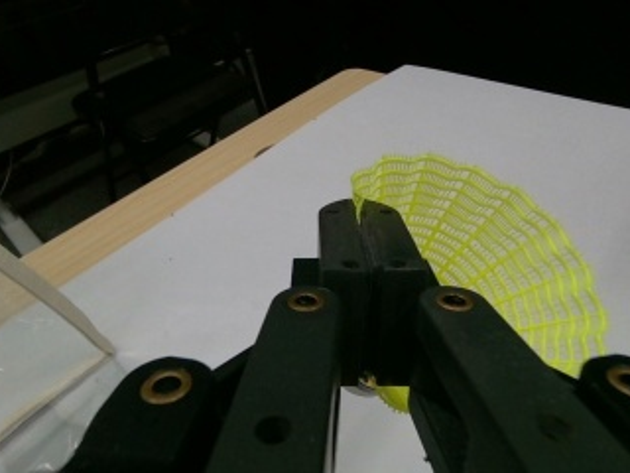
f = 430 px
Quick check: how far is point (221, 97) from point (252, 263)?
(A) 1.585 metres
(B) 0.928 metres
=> (B)
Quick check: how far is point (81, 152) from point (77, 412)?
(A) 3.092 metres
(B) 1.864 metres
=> (B)
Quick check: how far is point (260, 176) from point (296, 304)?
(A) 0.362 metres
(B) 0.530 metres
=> (A)
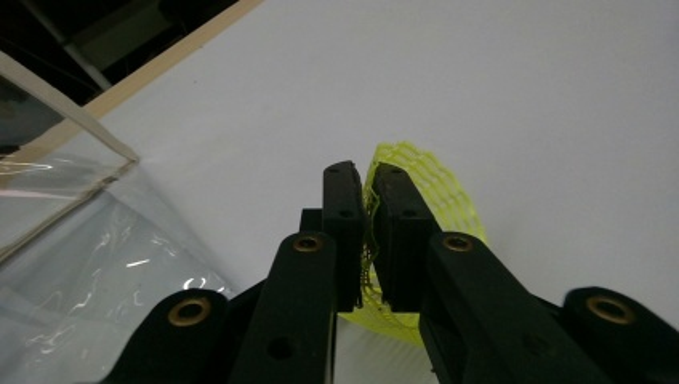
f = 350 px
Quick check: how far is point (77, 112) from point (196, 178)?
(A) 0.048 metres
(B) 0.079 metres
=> (B)
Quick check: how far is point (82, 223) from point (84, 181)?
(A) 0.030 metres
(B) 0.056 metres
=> (A)
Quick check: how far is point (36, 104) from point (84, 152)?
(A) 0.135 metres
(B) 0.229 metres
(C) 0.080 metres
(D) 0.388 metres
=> (C)
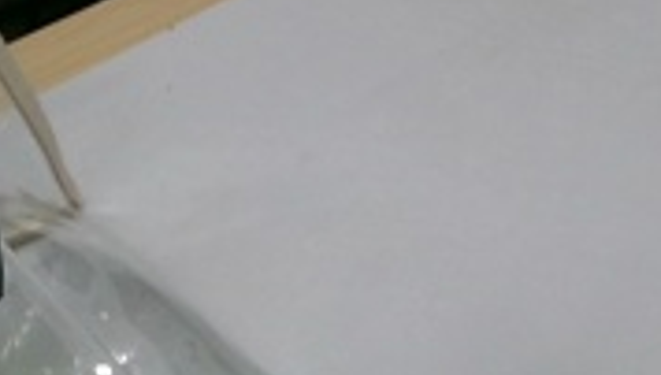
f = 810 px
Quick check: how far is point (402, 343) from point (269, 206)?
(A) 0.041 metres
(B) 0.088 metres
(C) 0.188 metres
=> (B)
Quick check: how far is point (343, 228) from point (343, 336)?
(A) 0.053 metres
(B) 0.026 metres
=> (A)
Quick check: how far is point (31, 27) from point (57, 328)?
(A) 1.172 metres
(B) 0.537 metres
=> (A)
